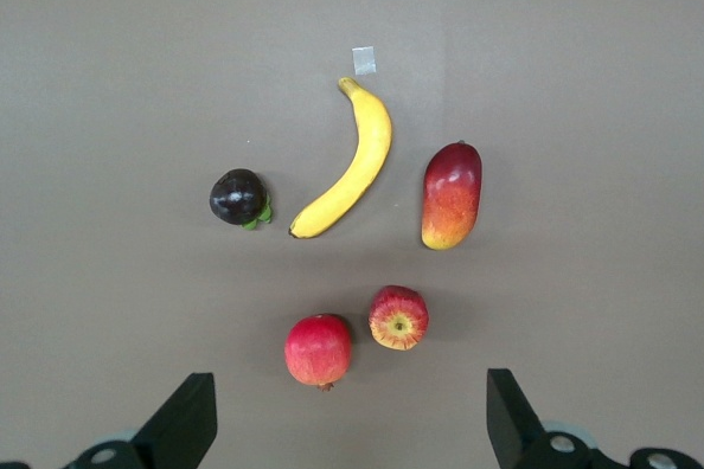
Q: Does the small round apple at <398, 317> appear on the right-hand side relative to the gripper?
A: Yes.
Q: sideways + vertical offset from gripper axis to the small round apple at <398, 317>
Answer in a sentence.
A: Shift 0.027 meters to the right and 0.087 meters down.
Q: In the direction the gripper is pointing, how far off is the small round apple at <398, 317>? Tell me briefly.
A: 0.330 meters.
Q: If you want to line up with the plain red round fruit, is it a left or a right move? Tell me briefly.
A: Left, judging by the image.
